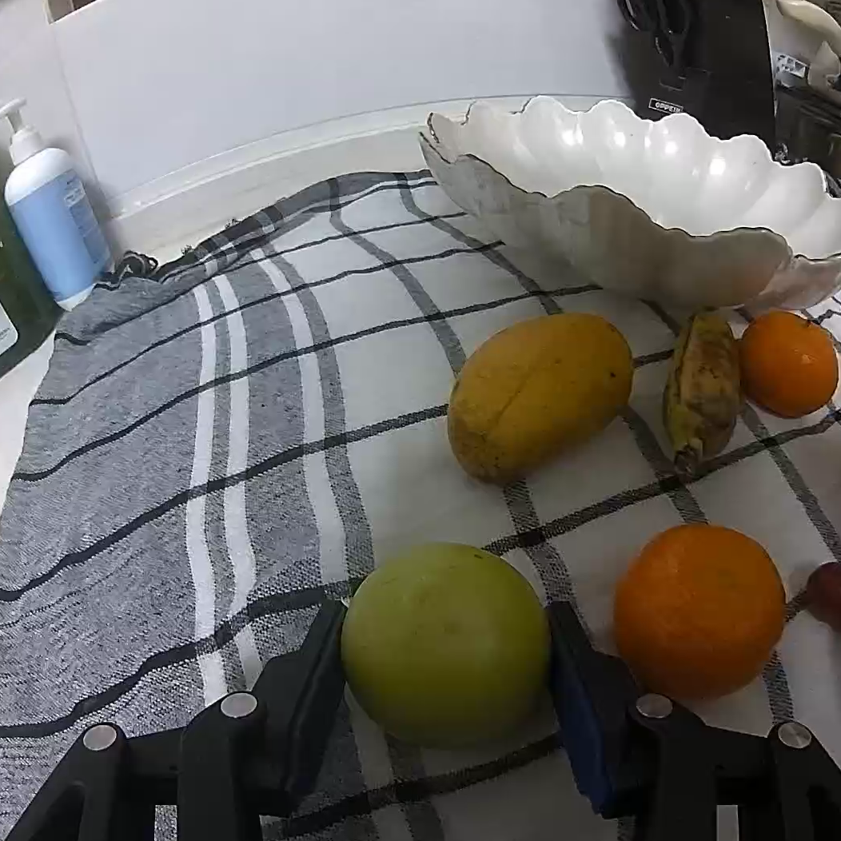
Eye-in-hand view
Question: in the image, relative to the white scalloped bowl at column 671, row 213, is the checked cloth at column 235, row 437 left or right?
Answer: left

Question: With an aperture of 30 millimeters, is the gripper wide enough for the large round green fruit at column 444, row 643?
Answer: nope

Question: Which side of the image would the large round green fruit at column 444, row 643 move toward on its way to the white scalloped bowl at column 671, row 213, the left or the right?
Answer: right

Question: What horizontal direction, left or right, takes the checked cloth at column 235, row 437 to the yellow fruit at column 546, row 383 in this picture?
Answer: right

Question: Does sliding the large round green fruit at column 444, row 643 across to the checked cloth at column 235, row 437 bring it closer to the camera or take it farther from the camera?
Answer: farther

